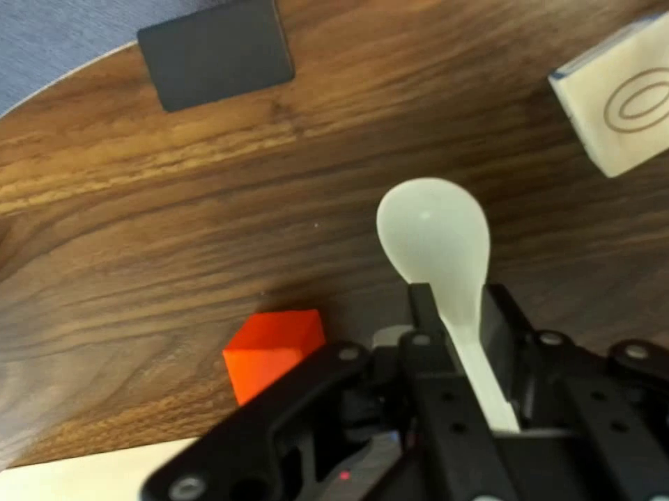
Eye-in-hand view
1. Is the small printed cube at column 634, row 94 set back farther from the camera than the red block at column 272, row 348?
no
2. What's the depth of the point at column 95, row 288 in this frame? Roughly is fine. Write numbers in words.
twenty-two centimetres
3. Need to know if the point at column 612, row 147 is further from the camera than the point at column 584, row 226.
no
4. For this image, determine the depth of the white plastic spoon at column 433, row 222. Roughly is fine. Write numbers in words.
eighteen centimetres
